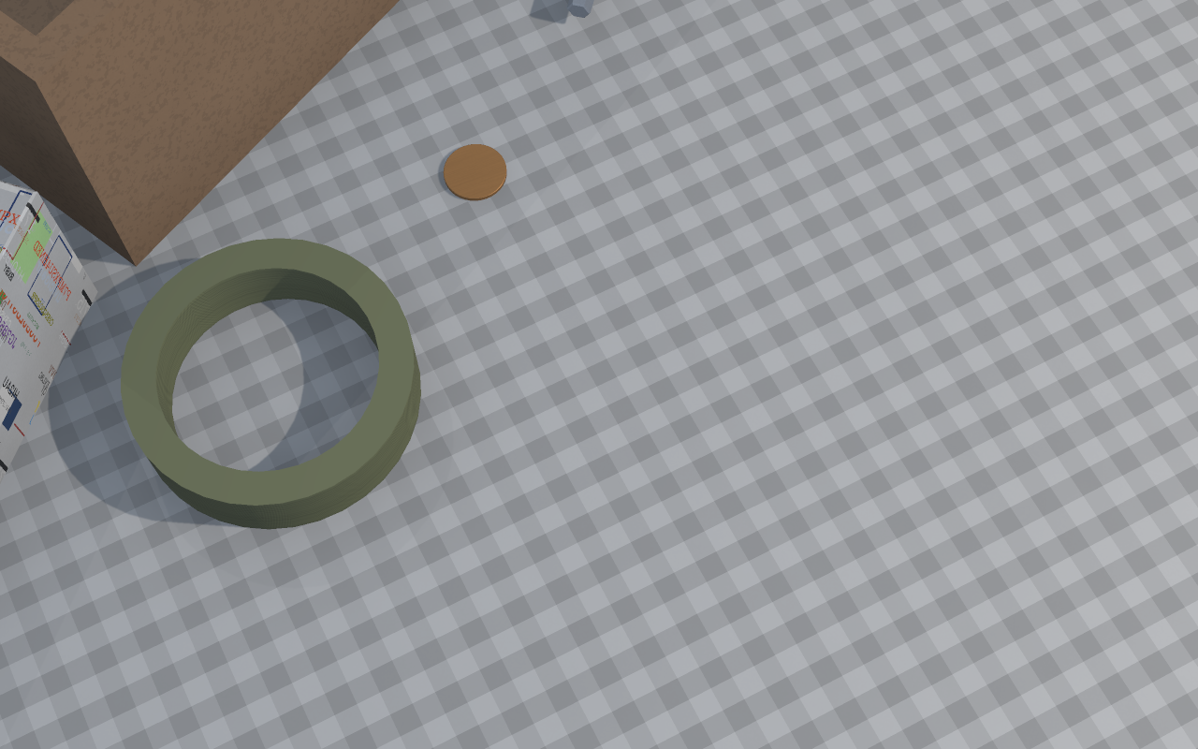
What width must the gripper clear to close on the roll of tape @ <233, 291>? Approx. 99 mm.
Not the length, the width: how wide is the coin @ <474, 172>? Approx. 23 mm.
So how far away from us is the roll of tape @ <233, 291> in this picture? Approx. 609 mm.
